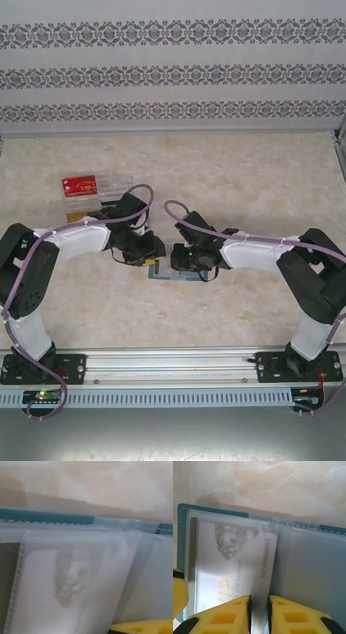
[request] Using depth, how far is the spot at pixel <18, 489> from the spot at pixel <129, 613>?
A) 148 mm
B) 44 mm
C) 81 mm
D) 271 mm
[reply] C)
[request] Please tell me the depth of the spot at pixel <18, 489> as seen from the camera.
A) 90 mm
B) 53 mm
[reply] A)
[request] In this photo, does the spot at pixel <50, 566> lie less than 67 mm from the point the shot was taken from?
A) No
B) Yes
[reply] A)
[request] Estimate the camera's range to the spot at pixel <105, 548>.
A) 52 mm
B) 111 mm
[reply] B)
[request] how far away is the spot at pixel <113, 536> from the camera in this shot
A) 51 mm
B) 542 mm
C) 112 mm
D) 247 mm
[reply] C)
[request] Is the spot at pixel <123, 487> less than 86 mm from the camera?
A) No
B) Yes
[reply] A)
